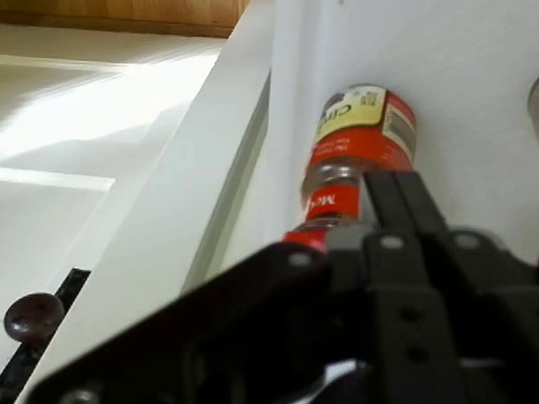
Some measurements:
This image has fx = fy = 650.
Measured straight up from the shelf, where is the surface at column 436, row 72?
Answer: ~0.0 inches
